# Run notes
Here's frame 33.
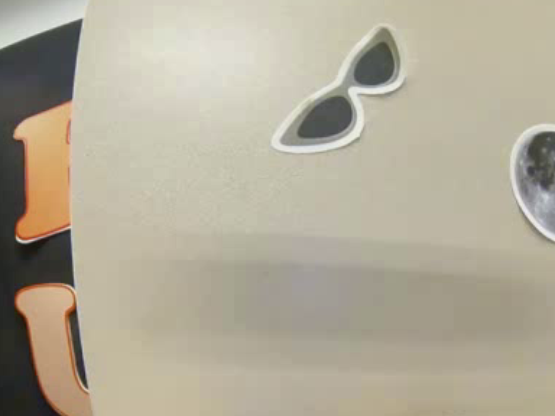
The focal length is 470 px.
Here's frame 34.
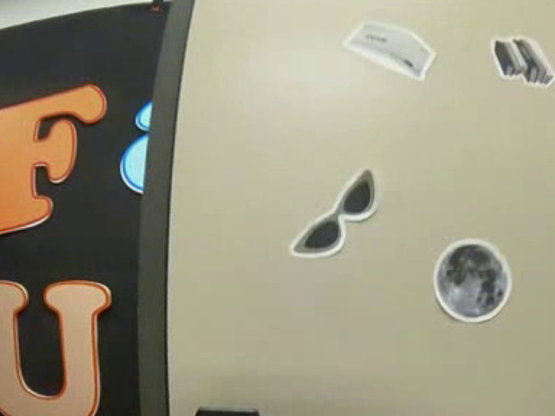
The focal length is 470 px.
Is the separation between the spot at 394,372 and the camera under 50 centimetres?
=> Yes
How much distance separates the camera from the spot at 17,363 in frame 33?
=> 69.7 centimetres
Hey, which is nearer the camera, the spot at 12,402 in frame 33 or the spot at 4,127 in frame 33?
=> The spot at 12,402 in frame 33
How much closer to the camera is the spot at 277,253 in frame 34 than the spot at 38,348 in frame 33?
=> 44.8 centimetres
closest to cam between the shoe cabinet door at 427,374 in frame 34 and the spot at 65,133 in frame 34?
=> The shoe cabinet door at 427,374 in frame 34
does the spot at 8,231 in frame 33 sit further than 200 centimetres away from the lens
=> No
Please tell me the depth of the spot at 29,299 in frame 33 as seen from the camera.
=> 71.9 centimetres
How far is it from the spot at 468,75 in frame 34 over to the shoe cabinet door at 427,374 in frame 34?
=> 20.6 centimetres
